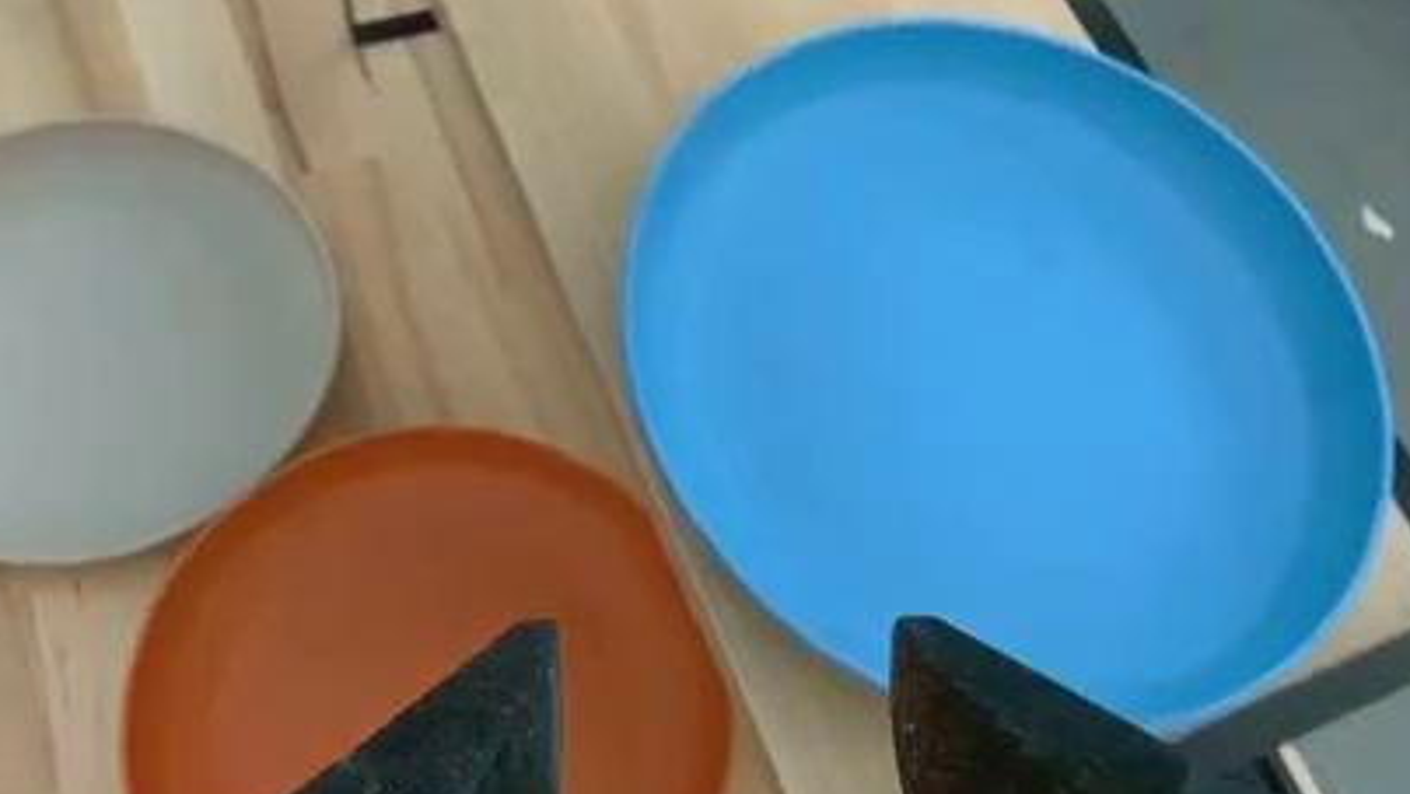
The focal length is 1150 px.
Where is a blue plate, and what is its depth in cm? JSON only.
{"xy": [1009, 355], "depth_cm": 29.4}
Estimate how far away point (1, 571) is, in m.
0.396
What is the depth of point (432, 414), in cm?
44.3
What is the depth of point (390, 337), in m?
0.454
